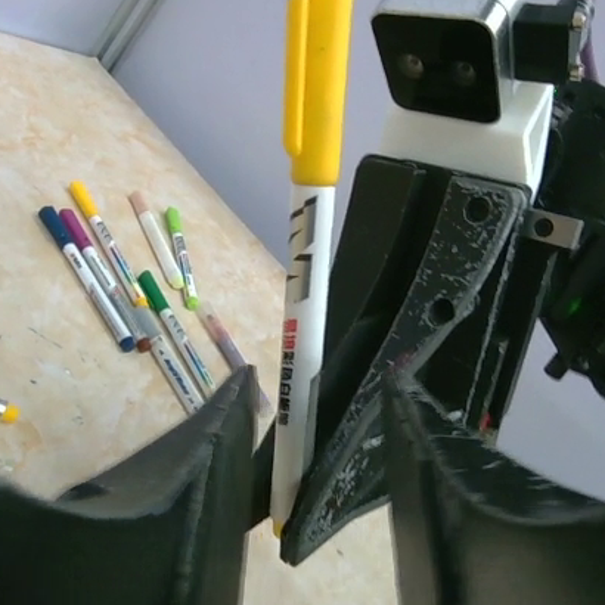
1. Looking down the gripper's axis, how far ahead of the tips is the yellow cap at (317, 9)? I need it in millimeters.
Approximately 36 mm
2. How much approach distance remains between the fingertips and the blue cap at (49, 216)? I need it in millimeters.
Approximately 260 mm
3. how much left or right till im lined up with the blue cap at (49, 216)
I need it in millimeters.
214 mm to the left
